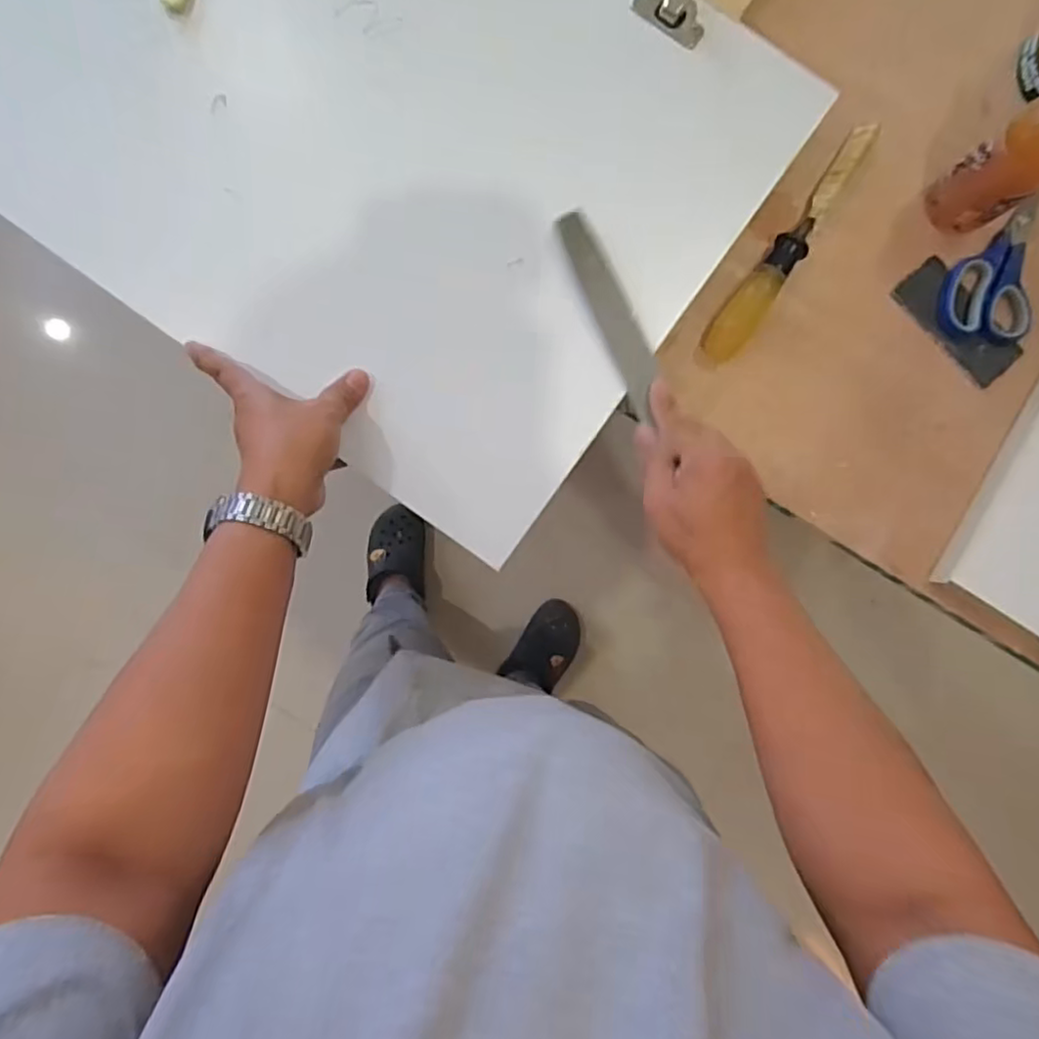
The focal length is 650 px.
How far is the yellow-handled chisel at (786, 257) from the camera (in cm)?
53.2
